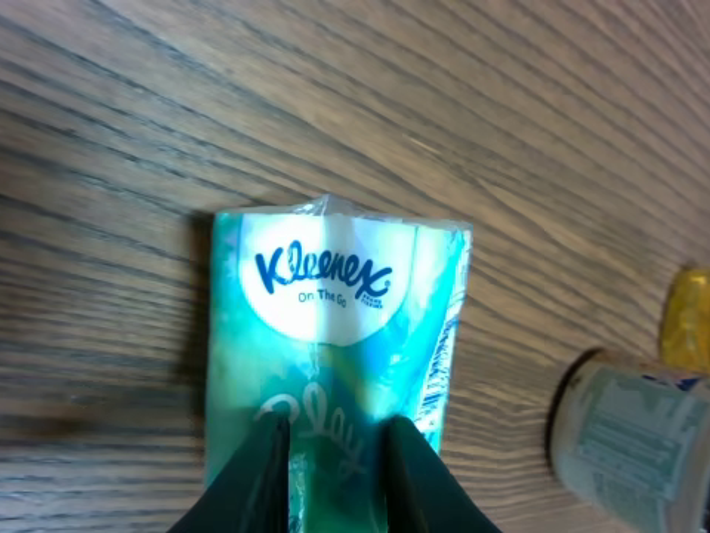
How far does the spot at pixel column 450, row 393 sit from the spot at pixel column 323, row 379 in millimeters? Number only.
84

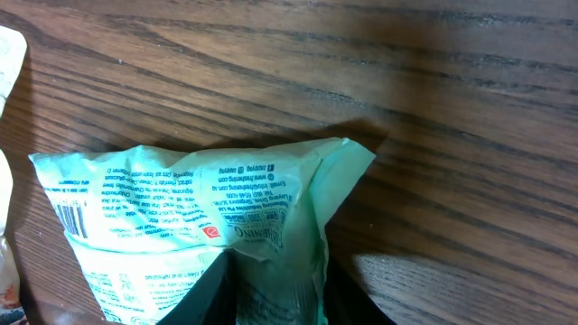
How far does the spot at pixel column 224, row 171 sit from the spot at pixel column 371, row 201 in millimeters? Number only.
47

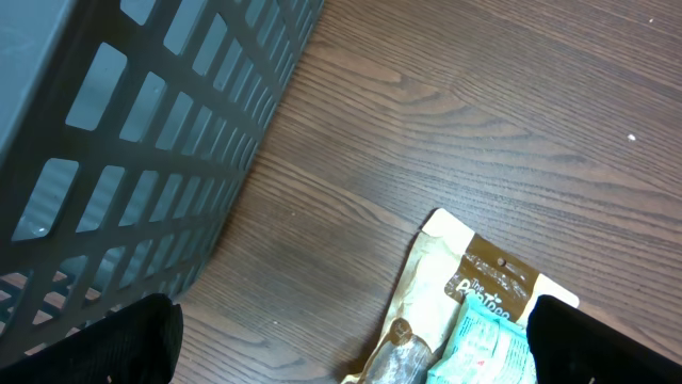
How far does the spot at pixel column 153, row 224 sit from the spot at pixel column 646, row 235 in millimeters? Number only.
402

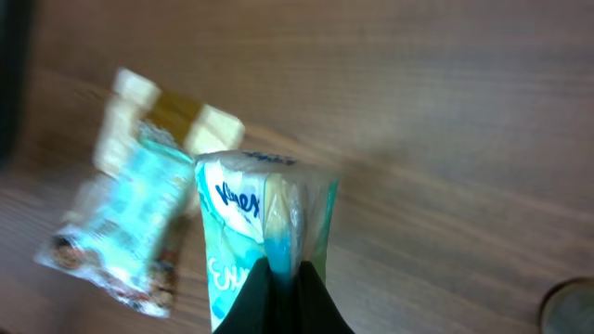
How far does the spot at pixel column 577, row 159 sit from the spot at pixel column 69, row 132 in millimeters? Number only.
507

